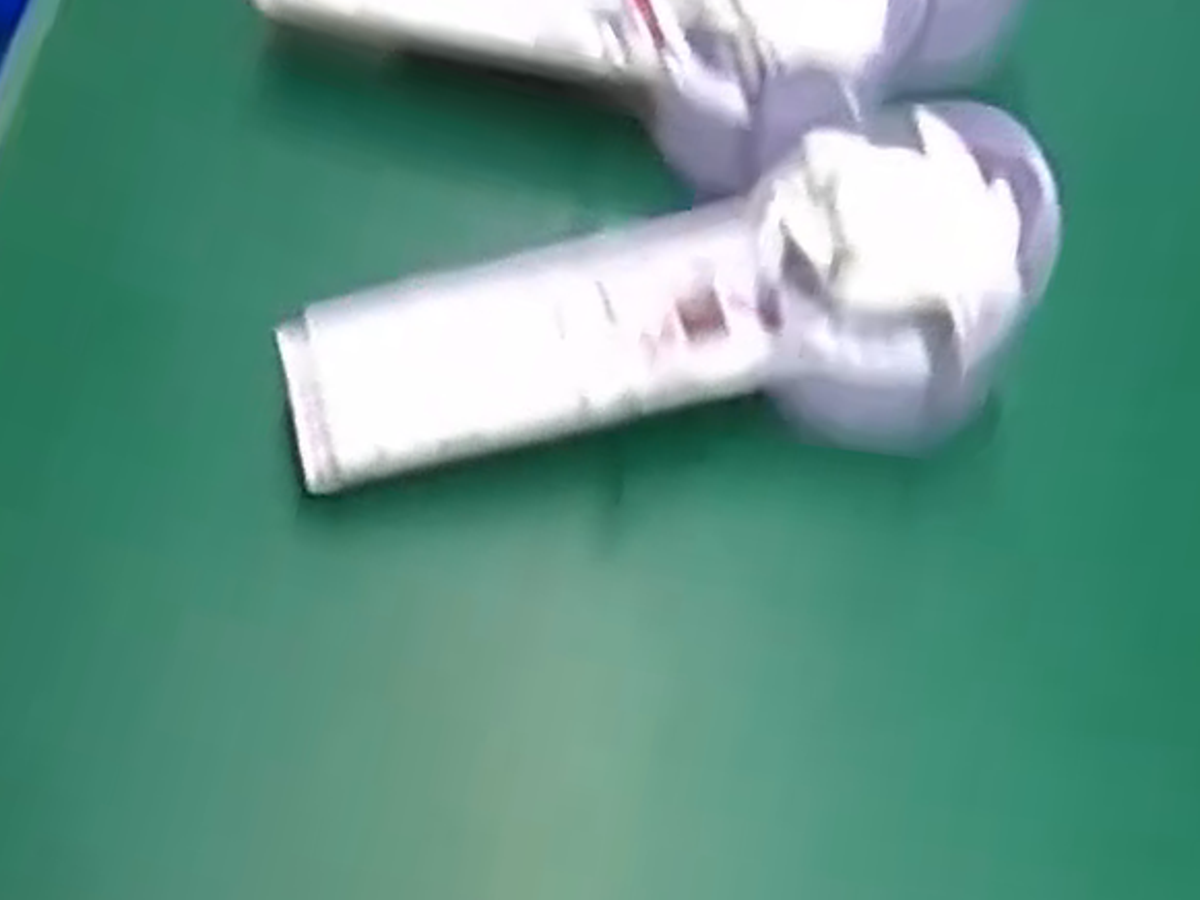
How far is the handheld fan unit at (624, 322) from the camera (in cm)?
36.9
